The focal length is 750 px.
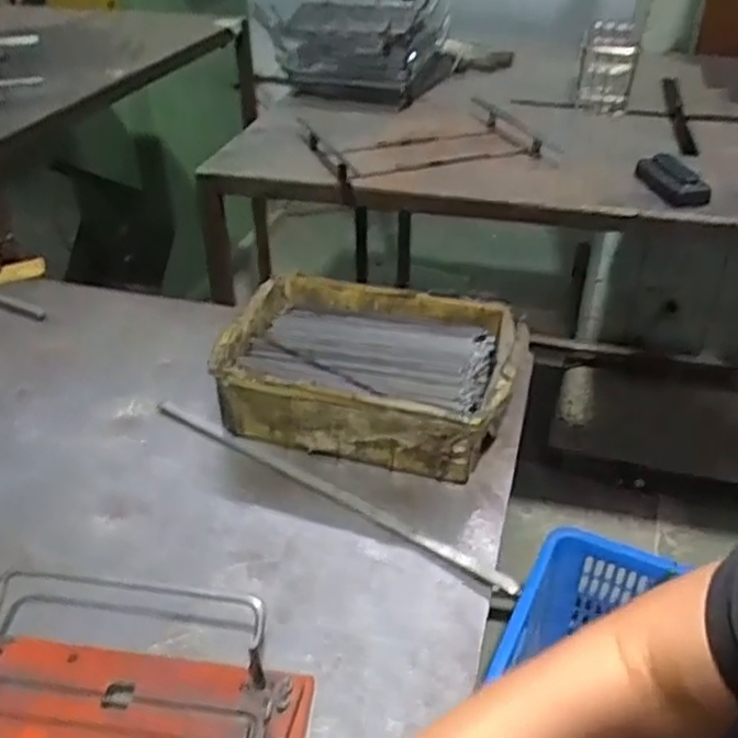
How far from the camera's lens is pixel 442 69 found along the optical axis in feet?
3.999

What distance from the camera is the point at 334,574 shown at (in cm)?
55.2

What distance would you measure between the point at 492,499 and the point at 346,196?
1.530 ft

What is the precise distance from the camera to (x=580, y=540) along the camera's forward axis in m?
1.094

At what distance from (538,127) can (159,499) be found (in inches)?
37.65

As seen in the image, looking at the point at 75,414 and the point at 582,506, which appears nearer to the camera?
the point at 75,414

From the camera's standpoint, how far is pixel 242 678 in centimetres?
46.9

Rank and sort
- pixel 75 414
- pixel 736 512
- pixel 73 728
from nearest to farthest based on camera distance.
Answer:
pixel 73 728 < pixel 75 414 < pixel 736 512

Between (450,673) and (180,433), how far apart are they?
12.55 inches

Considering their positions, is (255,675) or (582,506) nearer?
(255,675)

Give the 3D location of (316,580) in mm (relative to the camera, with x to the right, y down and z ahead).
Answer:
(-38, 155, 549)

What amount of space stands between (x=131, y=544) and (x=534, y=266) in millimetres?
2009

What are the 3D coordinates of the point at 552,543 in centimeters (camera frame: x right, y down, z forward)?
(26.7, 25.2, 108.8)

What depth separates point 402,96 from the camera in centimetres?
113.7

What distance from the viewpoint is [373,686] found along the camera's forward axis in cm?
48.1

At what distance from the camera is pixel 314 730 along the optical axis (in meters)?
0.459

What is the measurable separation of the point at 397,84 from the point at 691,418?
3.249 ft

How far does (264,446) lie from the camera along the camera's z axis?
2.153ft

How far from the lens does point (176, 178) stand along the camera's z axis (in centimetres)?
209.2

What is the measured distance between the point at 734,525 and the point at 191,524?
1.262 meters

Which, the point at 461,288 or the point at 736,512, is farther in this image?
the point at 461,288

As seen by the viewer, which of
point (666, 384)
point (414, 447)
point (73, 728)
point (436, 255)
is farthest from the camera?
point (436, 255)

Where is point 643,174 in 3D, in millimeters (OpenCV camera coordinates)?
(314, -223, 859)
